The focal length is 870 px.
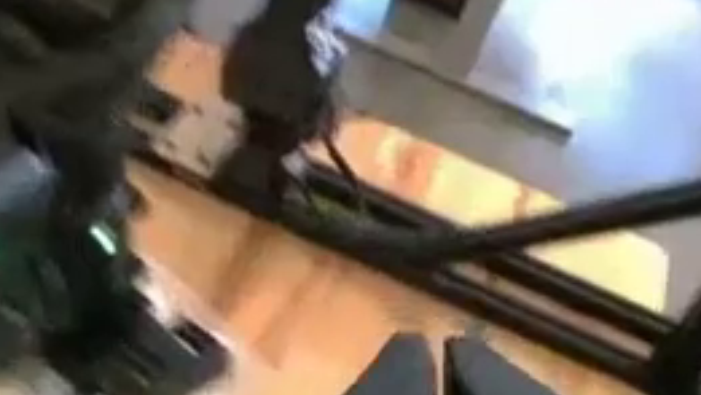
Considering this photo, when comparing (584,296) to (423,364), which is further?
(584,296)

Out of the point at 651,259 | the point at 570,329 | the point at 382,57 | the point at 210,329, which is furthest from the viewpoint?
the point at 382,57

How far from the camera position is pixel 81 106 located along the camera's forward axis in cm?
35.1

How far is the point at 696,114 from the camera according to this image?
8.258 feet

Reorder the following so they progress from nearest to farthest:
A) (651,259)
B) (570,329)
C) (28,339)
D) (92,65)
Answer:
(92,65), (28,339), (570,329), (651,259)

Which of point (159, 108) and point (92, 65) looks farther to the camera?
point (159, 108)

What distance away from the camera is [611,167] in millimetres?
2221

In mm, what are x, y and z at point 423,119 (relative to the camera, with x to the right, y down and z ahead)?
(182, -193, 2182)

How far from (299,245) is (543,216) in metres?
0.196

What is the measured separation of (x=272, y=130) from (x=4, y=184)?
0.343 m

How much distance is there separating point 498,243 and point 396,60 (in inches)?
68.24

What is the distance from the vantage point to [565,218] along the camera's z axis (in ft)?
2.006

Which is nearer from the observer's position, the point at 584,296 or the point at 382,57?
the point at 584,296

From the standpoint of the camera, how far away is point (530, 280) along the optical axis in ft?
2.331

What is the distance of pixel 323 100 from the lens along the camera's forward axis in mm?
633

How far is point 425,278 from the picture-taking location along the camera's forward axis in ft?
2.268

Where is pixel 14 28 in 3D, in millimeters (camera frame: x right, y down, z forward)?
(-134, -67, 352)

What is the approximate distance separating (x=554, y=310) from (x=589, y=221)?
124 mm

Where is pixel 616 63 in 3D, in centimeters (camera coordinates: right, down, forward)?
(79.6, -39.9, 260.0)

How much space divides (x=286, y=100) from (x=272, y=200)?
10.0 centimetres

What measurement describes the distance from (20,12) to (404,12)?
2206mm

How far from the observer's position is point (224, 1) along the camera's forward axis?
2.318m

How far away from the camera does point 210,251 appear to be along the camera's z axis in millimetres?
669
